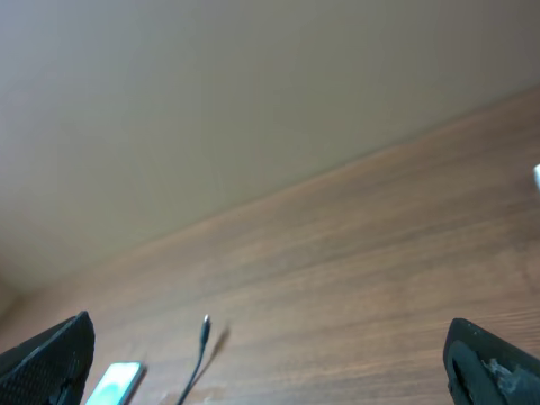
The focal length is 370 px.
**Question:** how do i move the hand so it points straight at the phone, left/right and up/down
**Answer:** Left: 7.4 inches, down: 12.7 inches

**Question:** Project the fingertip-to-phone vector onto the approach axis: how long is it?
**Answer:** 9.9 inches

